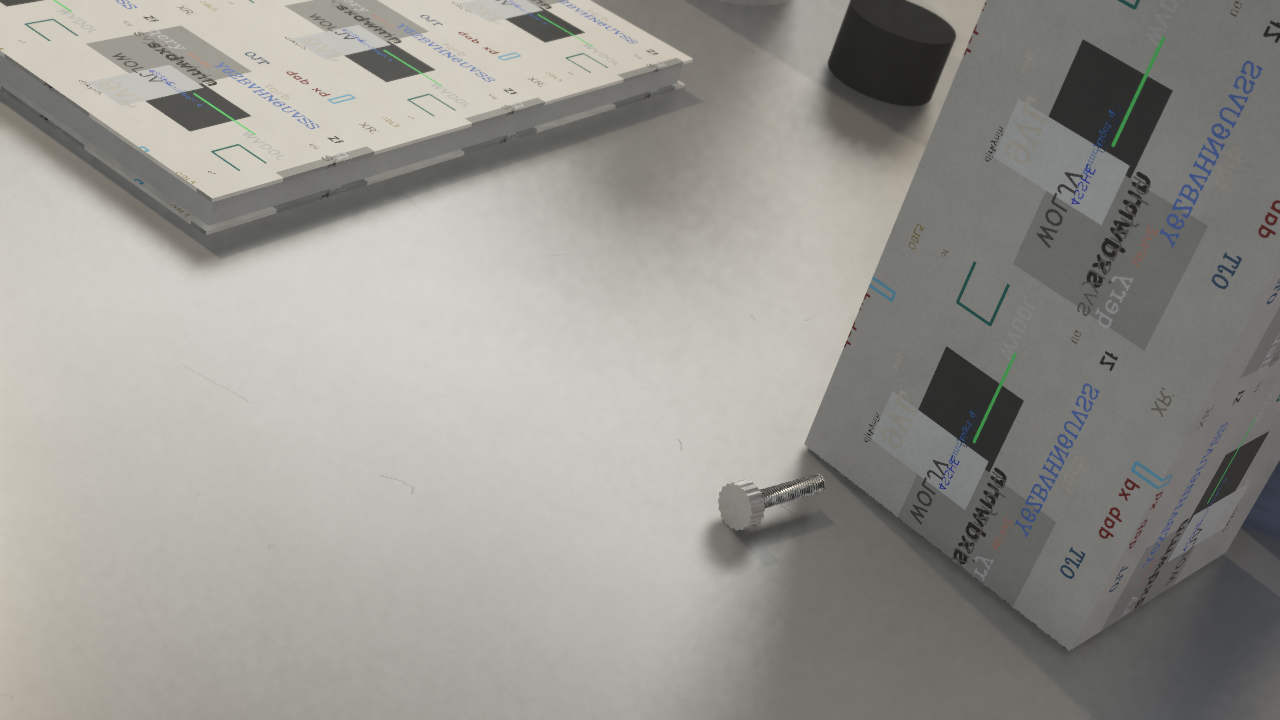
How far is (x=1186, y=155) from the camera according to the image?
32.2cm

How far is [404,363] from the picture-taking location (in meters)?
0.380

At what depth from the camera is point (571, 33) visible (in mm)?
527

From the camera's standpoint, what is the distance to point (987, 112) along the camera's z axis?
348 millimetres

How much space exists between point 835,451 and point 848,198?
136 mm

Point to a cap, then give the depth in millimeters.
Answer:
[891,50], 568 millimeters

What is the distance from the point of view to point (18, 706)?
0.275 metres

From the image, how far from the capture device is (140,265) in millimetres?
383

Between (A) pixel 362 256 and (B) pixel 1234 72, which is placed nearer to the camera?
(B) pixel 1234 72

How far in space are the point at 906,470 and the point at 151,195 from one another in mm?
175

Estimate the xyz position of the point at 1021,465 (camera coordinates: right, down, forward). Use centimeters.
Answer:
(7.4, 2.1, 36.0)

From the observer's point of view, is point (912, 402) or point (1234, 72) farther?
point (912, 402)

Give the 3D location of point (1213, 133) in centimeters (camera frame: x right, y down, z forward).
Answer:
(9.9, -3.9, 31.8)

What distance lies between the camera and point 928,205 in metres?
0.362

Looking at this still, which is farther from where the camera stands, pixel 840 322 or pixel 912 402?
pixel 840 322

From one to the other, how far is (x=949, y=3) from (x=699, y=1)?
120mm

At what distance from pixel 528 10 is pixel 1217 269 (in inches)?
10.33

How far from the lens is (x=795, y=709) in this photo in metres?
0.325
